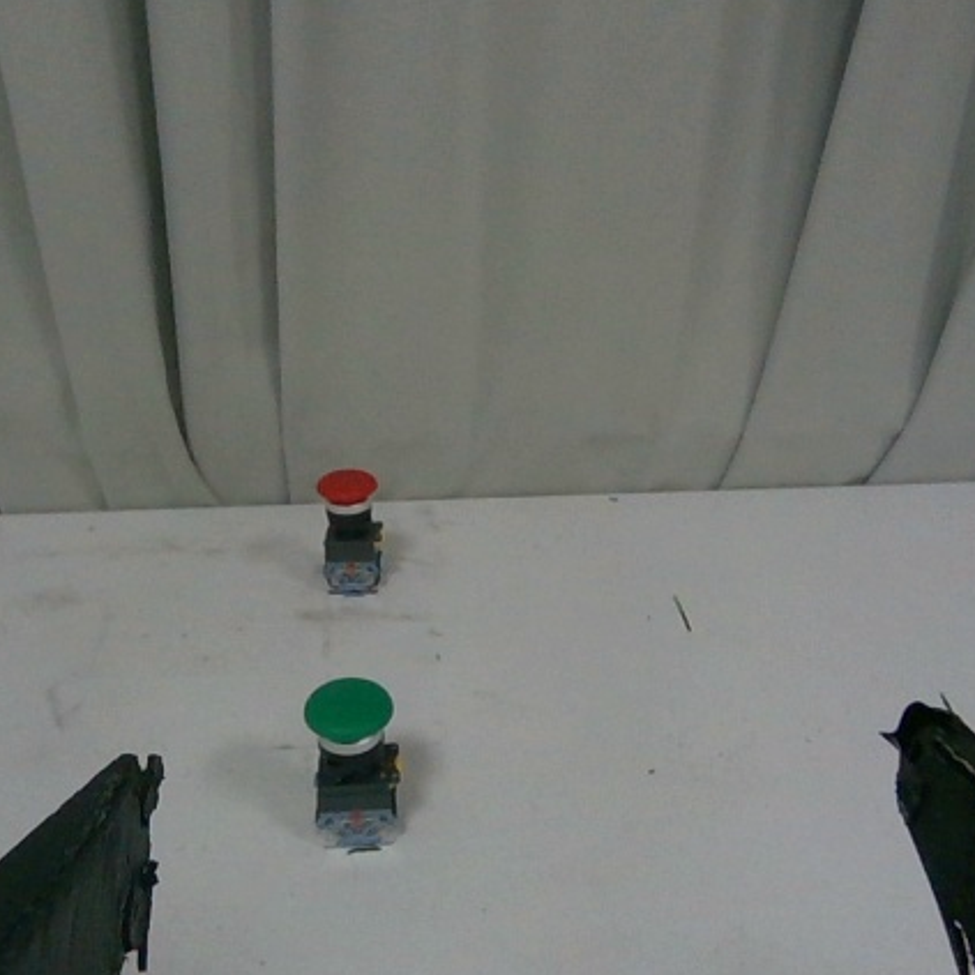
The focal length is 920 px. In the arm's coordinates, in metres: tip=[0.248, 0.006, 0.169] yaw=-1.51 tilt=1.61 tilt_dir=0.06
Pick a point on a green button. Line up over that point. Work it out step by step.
Green button: at (349, 761)
Where the gripper would land: below the image
Error right in the image: about -0.044 m
Error up in the image: about 0.228 m
Image right, in the arm's axes = (cos(yaw), sin(yaw)) = (cos(-1.51), sin(-1.51)) = (0.061, -0.998)
Image up, in the arm's axes = (-sin(yaw), cos(yaw)) = (0.998, 0.061)
Move = error right * image right + error up * image up = -0.044 * (0.061, -0.998) + 0.228 * (0.998, 0.061) = (0.225, 0.058) m
Target = tip + move = (0.248, 0.006) + (0.225, 0.058) = (0.473, 0.064) m
Distance to move = sqrt(0.225^2 + 0.058^2) = 0.232 m
Lined up before moving (within 0.02 m)? 0.232 >= 0.02, so no
